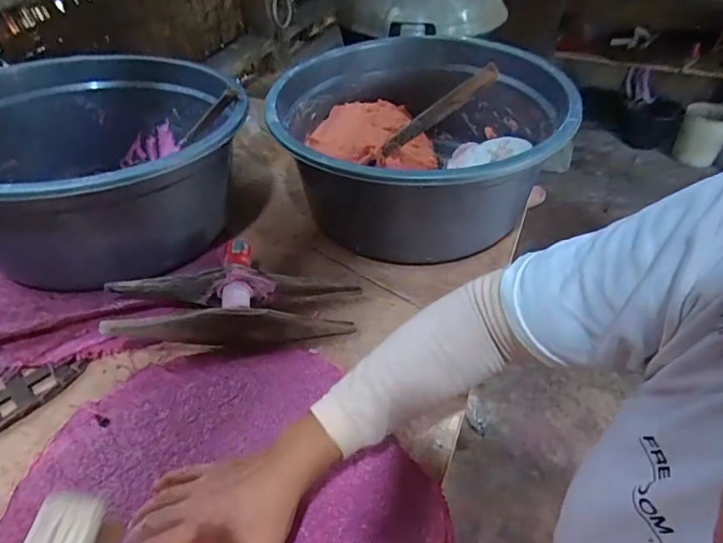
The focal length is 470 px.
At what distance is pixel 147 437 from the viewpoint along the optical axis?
1.505 feet

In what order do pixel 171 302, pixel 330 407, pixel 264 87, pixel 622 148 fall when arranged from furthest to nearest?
pixel 622 148 > pixel 264 87 > pixel 171 302 > pixel 330 407

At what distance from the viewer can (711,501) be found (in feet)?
0.711

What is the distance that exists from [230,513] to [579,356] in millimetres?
273

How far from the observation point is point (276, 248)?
67.8 centimetres

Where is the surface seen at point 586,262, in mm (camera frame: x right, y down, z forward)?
(142, -6, 297)

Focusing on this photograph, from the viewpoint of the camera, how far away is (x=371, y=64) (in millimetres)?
774

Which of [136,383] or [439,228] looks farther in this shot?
[439,228]

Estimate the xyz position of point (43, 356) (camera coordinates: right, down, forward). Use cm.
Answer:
(-35.8, 9.6, 53.1)

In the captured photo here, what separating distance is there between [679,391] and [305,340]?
383mm

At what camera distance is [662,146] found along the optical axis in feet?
8.053

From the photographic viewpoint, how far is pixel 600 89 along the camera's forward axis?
2265 millimetres

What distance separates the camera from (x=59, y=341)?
546mm

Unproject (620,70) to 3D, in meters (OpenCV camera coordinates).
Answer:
(1.200, -0.931, 2.182)

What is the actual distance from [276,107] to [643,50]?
2.125 meters

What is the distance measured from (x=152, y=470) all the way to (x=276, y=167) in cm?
52.8

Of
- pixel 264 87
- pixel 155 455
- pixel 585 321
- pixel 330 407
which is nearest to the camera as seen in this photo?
pixel 585 321

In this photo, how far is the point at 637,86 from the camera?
2.264m

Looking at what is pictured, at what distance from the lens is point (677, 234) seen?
23.7 centimetres

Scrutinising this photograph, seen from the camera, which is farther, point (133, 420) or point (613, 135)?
point (613, 135)

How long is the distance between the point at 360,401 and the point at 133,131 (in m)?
0.666

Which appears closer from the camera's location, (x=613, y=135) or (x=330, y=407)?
(x=330, y=407)

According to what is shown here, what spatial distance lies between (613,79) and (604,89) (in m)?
0.055
